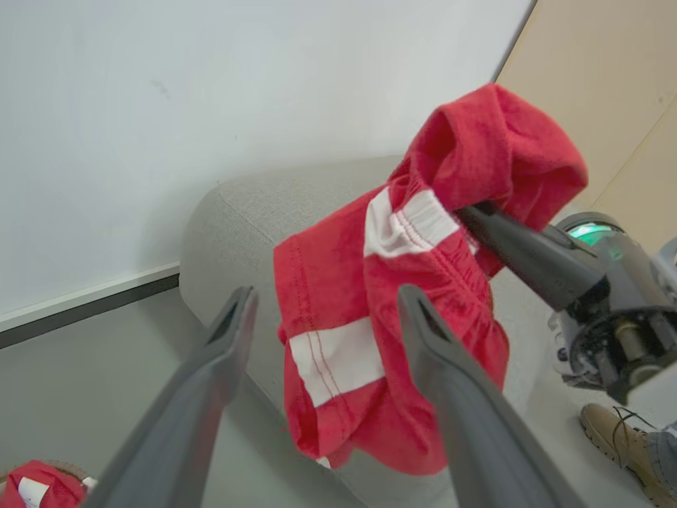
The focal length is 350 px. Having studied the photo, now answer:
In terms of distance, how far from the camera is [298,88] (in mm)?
740

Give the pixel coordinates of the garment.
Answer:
[360,281]

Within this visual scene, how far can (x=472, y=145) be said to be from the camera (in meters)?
0.14

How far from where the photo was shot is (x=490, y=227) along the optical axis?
0.546ft

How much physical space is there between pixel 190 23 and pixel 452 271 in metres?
0.57

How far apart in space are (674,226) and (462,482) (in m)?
1.73

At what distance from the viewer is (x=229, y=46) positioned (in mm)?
573

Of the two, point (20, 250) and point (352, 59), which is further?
point (352, 59)

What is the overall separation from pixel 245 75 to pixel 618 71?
4.581 ft

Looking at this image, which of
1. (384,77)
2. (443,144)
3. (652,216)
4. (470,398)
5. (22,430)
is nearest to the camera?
(470,398)

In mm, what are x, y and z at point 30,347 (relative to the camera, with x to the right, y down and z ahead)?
(-560, 169, 572)

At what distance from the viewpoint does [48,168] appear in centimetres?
45.9

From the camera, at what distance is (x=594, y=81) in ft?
4.37

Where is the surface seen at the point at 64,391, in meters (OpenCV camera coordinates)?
(-0.465, 0.233, 0.536)

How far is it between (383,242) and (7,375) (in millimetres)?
719

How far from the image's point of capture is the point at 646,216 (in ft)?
4.39

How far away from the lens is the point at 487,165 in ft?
0.46

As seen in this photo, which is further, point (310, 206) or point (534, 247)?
point (310, 206)
